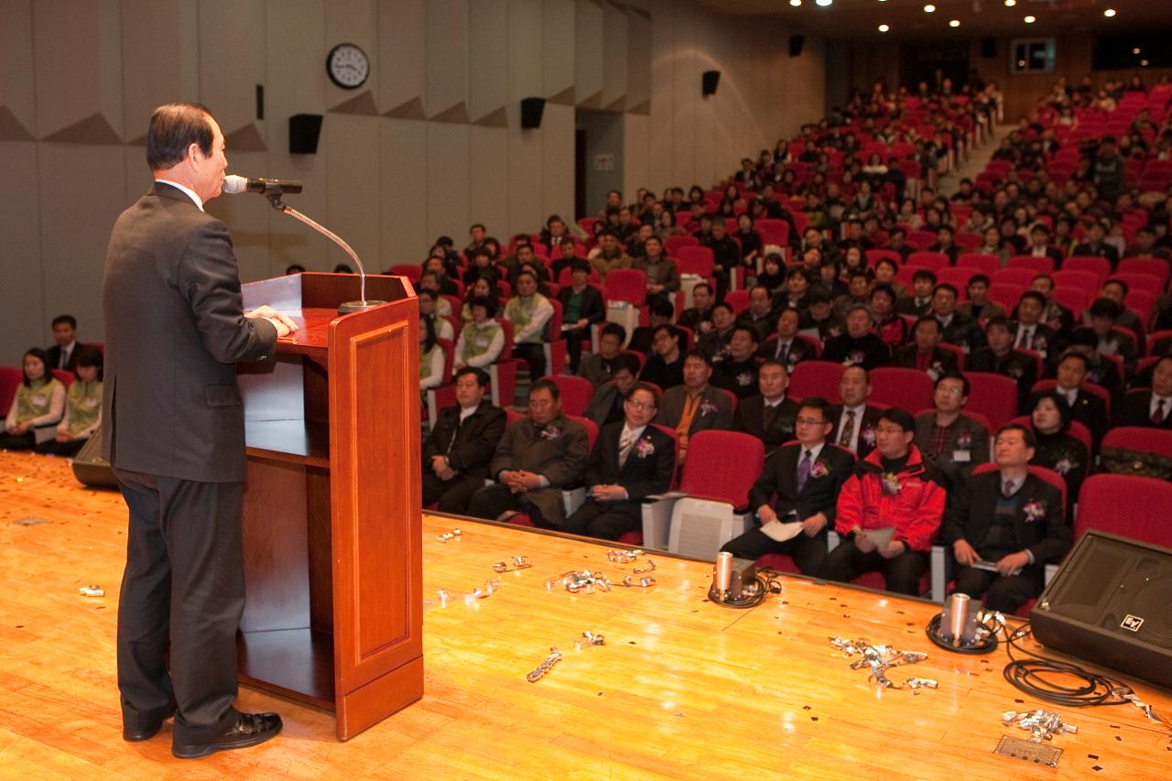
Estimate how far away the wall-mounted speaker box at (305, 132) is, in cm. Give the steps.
Edges: (304, 113), (304, 155)
Physical size parallel to the image plane ≈ 32.0 cm
Size in the image = 155 - 113 = 42 px
Focal length ≈ 1120 px
Distance from the camera = focal length × physical size / size in the image = 1120 × 32.0 / 42 = 853.3 cm
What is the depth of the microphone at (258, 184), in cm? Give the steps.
Edges: (222, 184), (302, 184)
Physical size parallel to the image plane ≈ 15.5 cm
Size in the image = 302 - 222 = 80 px
Distance from the camera = focal length × physical size / size in the image = 1120 × 15.5 / 80 = 217.0 cm
